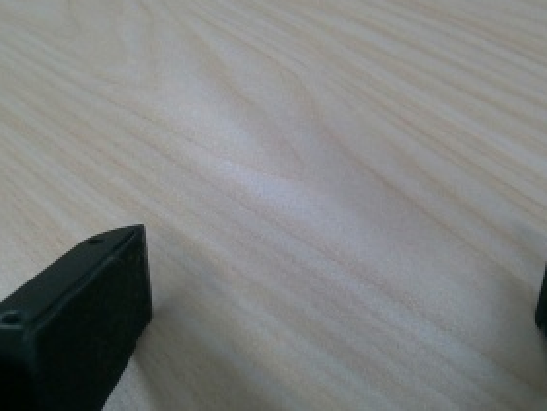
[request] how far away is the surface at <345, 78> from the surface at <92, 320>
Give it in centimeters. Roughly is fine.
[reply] 10 cm
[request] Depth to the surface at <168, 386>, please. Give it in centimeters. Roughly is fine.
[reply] 9 cm
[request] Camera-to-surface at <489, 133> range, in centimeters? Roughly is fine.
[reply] 12 cm
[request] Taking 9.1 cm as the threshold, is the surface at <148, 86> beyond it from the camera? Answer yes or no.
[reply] Yes
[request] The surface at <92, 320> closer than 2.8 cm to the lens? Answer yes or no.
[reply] No
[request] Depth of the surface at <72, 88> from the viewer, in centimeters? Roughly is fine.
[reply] 14 cm
